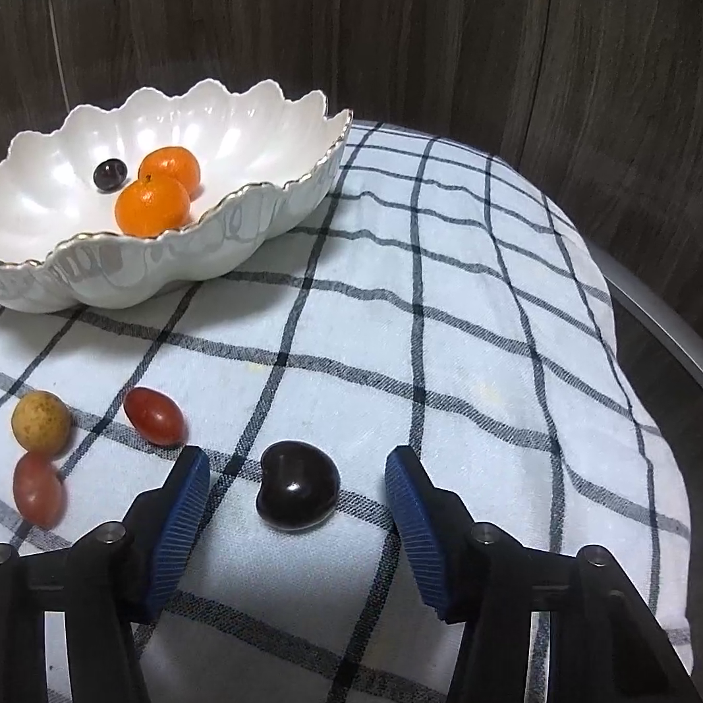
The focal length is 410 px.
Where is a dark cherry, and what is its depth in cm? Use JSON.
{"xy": [300, 478], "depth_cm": 11.5}
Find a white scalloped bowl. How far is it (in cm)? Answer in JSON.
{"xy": [29, 234], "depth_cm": 24.5}
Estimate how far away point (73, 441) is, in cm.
14.6
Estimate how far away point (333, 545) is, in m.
0.119
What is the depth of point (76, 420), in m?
0.154
